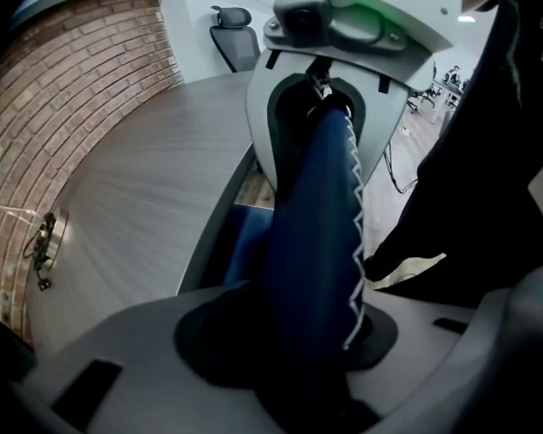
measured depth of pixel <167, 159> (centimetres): 17.8
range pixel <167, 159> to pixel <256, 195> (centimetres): 87.6
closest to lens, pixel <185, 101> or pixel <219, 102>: pixel <219, 102>
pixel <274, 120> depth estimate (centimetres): 8.4
